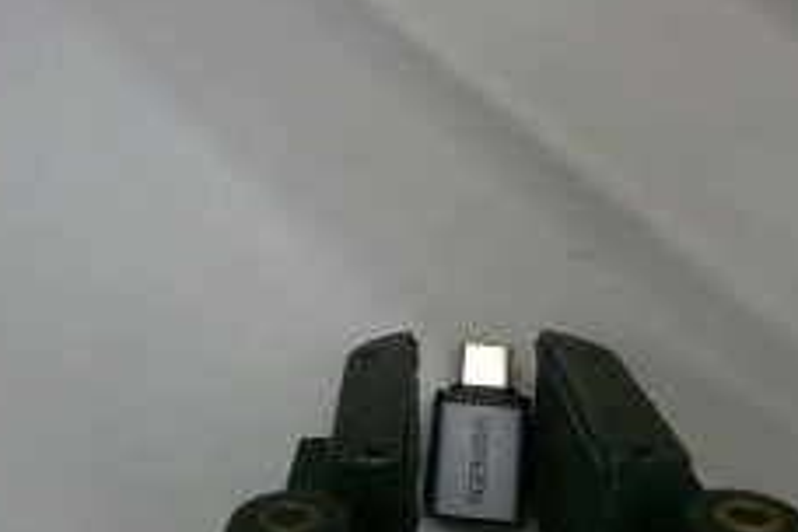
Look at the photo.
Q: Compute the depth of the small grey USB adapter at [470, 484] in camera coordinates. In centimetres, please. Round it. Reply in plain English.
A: The distance from the camera to the small grey USB adapter at [470, 484] is 11cm.
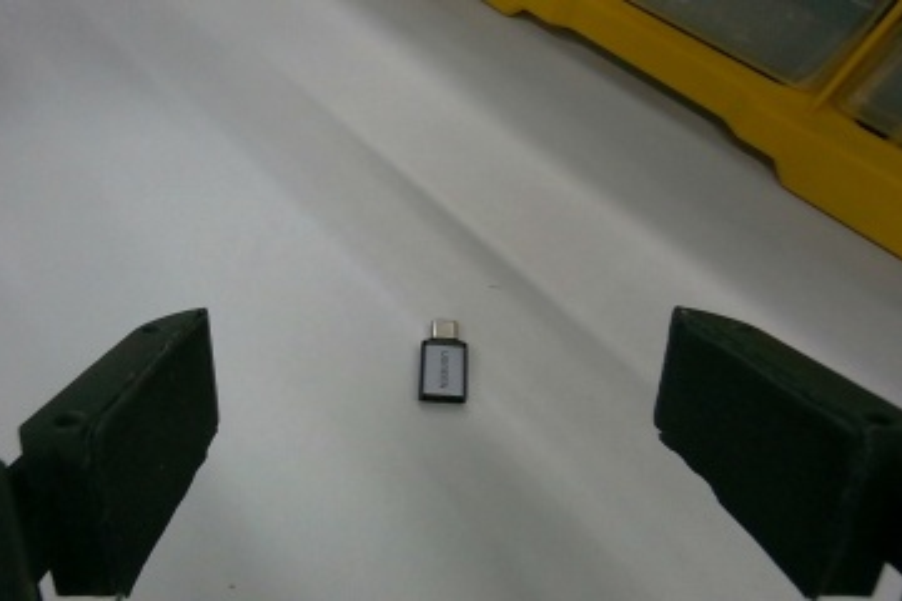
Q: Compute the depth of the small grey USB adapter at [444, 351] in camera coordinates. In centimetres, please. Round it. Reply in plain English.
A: The distance from the camera to the small grey USB adapter at [444, 351] is 17cm.
